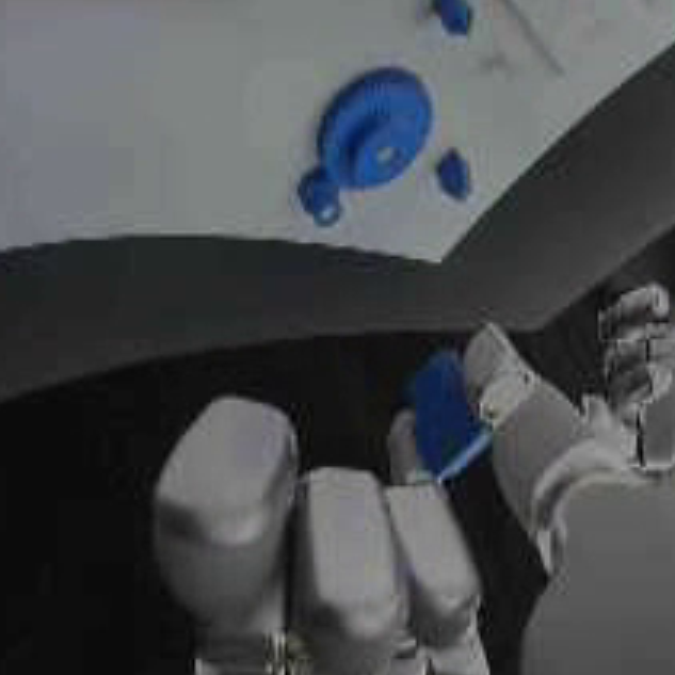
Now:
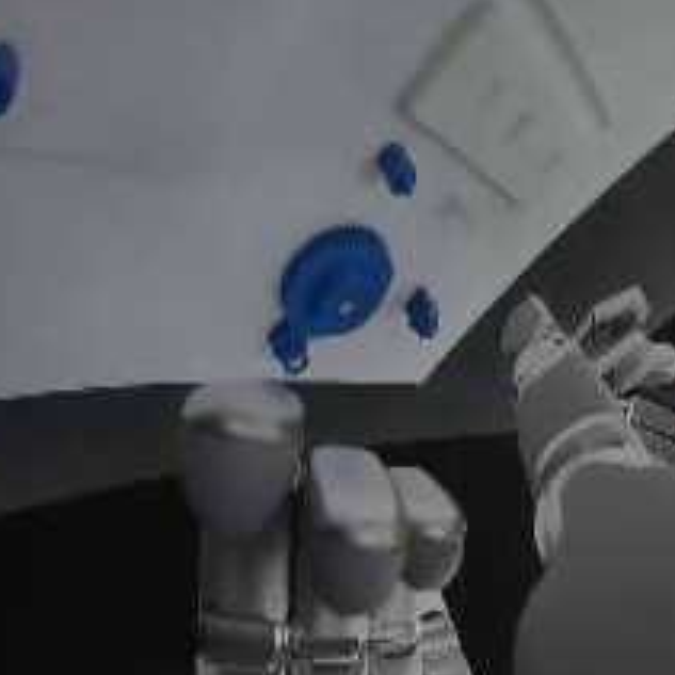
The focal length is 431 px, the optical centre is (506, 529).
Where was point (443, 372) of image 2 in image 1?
[468, 244]
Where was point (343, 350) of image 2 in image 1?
[375, 205]
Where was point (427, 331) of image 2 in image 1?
[458, 193]
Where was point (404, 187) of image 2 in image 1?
[455, 32]
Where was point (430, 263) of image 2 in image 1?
[469, 121]
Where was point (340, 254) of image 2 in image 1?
[383, 98]
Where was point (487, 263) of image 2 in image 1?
[520, 131]
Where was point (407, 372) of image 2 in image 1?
[433, 243]
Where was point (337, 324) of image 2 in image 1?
[373, 173]
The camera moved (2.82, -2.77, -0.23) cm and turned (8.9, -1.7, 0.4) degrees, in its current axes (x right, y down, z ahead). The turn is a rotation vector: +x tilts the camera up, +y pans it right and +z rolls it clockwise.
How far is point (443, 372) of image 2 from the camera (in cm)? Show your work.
In image 1: (468, 244)
Lens distortion: too large to triangulate
Depth by eye ≈ 39.6 cm
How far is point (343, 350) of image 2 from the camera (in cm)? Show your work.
In image 1: (375, 205)
Lens distortion: too large to triangulate
Depth by eye ≈ 26.8 cm
